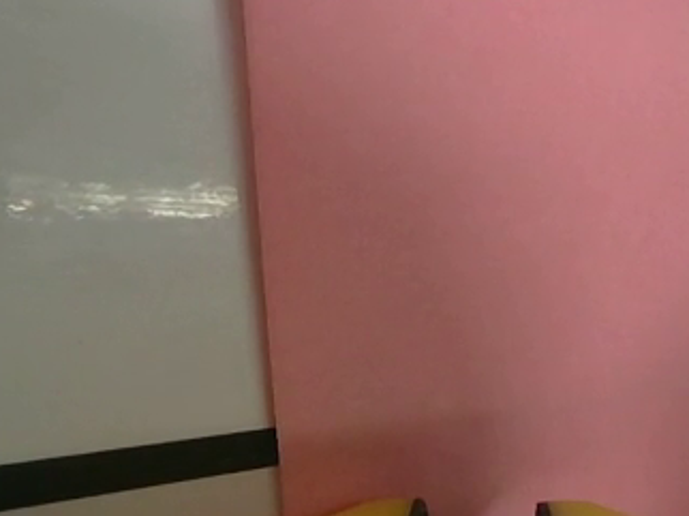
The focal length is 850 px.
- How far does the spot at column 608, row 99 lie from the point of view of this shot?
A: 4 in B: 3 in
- A: 4 in
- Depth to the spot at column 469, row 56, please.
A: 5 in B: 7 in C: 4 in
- C: 4 in
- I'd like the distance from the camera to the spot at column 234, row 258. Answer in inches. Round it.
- 3 in
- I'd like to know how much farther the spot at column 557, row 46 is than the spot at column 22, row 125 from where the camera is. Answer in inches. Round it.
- 1 in
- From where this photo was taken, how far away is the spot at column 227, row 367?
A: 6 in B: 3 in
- B: 3 in
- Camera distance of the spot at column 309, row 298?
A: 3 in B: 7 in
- A: 3 in
